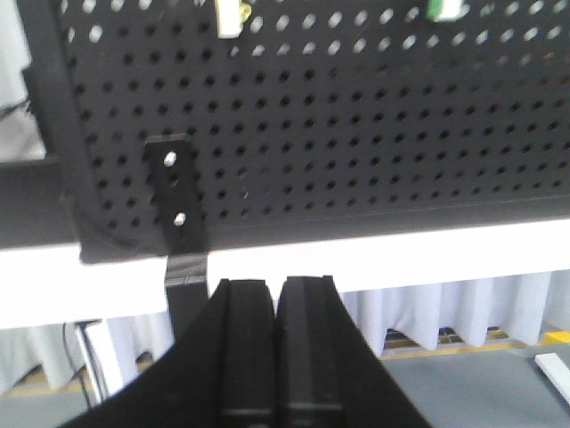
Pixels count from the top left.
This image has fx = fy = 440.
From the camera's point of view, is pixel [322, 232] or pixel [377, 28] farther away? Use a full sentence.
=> Between pixel [377, 28] and pixel [322, 232], the greater distance from the camera belongs to pixel [322, 232].
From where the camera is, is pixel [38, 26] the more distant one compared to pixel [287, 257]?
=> no
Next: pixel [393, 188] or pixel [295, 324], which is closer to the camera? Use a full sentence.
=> Depth-wise, of pixel [393, 188] and pixel [295, 324], the nearer is pixel [295, 324].
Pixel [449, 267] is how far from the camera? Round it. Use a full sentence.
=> The camera sees pixel [449, 267] at a depth of 0.33 metres.
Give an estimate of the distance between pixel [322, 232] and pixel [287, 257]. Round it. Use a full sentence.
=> Going straight from pixel [322, 232] to pixel [287, 257] covers 0.03 metres.
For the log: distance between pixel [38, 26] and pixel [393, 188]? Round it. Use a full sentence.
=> Measured point to point, pixel [38, 26] and pixel [393, 188] are 0.25 metres apart.
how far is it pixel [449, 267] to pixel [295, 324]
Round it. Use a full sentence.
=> A string stretched from pixel [449, 267] to pixel [295, 324] would measure 0.28 metres.
